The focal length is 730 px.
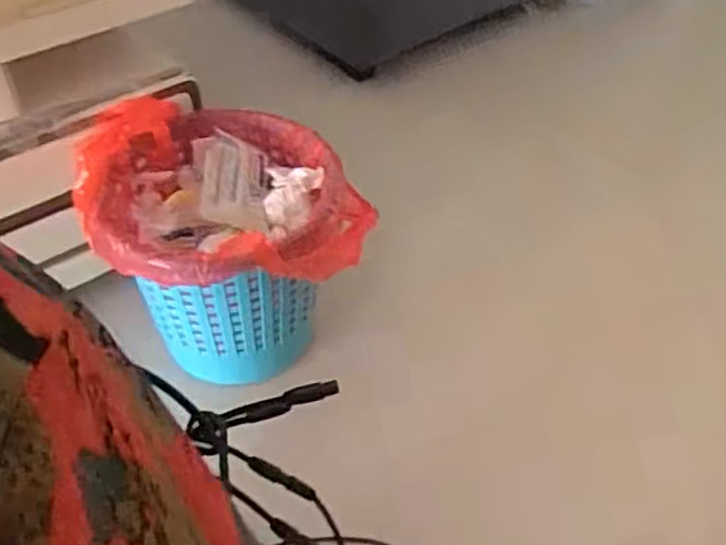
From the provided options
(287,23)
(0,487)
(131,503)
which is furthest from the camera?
(287,23)

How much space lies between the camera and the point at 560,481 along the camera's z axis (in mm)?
784

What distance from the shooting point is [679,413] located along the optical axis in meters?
0.768

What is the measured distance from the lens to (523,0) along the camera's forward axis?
1571mm

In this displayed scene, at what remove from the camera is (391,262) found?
172.7 cm

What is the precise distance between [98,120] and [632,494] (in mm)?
728

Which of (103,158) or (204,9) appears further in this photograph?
(204,9)

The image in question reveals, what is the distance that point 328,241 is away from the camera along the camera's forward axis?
31.82 inches

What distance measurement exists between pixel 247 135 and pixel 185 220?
0.542ft

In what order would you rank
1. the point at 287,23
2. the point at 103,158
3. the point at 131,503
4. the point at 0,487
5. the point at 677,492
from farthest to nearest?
the point at 287,23 > the point at 103,158 > the point at 677,492 > the point at 131,503 > the point at 0,487

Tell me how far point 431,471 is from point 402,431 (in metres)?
0.056

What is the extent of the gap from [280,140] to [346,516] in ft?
1.505

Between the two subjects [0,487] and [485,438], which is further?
[485,438]

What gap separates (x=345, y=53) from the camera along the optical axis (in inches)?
61.78

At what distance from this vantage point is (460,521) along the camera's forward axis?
791mm

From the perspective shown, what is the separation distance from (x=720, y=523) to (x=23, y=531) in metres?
0.782

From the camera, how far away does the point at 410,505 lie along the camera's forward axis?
800 millimetres

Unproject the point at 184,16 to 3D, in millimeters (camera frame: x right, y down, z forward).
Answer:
(-396, -568, 1619)

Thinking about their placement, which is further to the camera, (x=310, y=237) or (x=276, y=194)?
(x=276, y=194)

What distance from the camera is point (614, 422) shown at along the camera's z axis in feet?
2.579

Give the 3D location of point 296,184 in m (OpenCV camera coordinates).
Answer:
(-0.079, -0.103, 0.861)

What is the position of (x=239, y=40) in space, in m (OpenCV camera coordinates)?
(-0.280, -0.526, 1.659)

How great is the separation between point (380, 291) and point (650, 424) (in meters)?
0.913
